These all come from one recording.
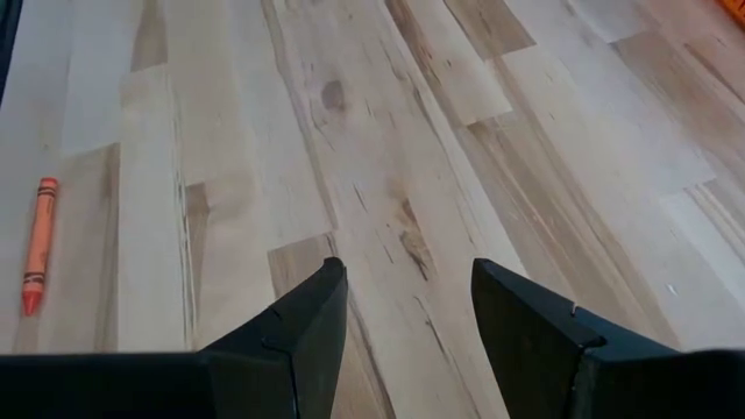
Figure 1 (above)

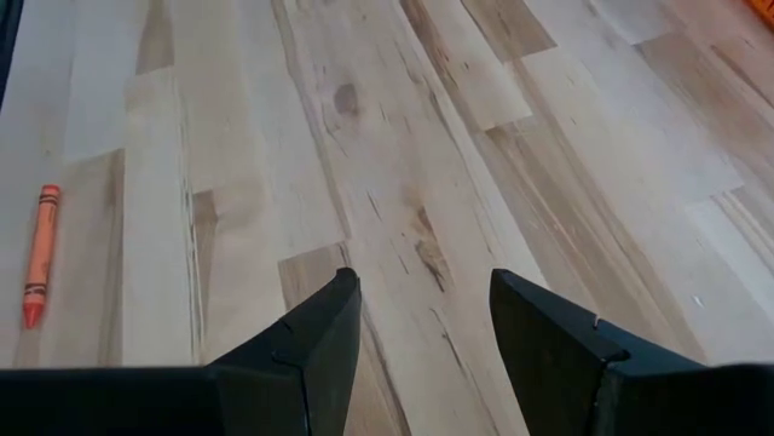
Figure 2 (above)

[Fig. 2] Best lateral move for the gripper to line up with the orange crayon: left.
